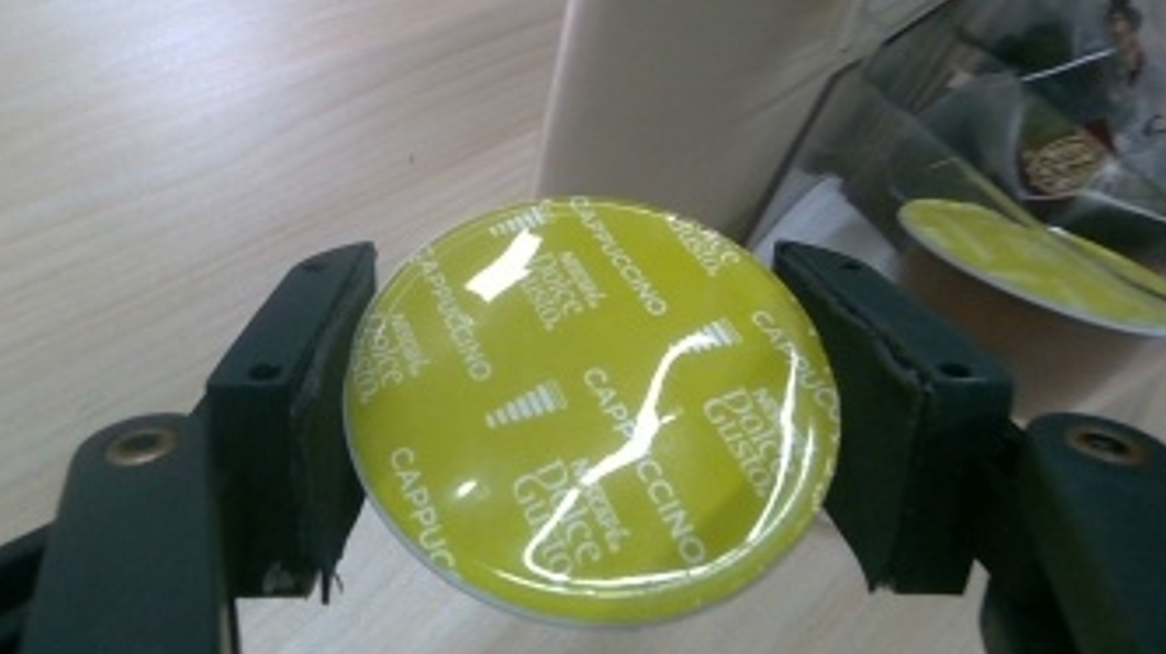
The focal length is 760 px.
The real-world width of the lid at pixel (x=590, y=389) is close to 0.051 m.
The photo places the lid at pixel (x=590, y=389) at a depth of 0.079 m.
